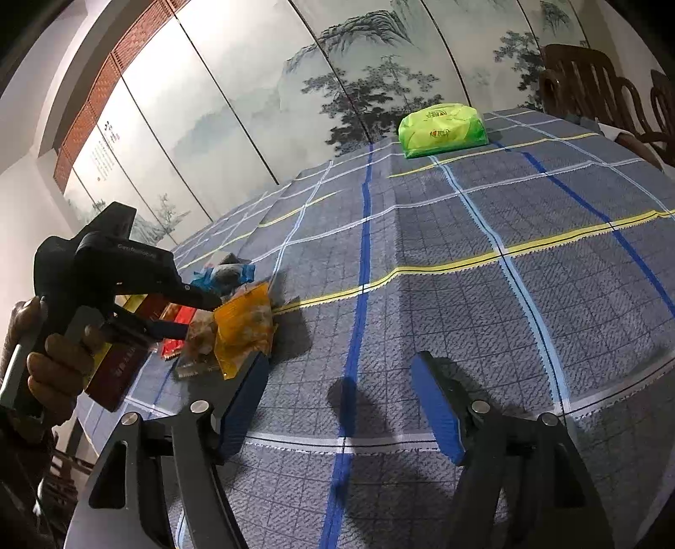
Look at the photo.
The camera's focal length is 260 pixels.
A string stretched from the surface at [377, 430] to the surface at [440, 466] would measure 1.4 inches.
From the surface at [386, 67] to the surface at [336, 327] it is 43.0 inches.
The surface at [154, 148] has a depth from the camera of 41.9 inches.
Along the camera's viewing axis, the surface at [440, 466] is 3.3 inches out.
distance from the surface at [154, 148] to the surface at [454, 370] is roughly 66.6 inches
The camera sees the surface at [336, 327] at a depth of 6.8 inches.
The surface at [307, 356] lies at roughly 6.5 inches from the camera.
